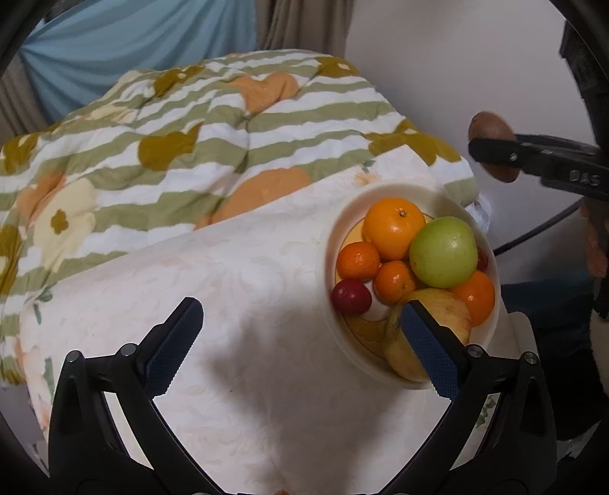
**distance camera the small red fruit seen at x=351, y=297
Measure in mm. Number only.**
166

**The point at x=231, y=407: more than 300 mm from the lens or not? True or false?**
False

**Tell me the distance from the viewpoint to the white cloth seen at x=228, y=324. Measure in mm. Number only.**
181

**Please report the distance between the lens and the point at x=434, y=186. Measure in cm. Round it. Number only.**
26

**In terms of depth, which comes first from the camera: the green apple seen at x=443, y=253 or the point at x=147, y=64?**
green apple seen at x=443, y=253

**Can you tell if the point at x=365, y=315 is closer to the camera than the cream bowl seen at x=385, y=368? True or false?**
False

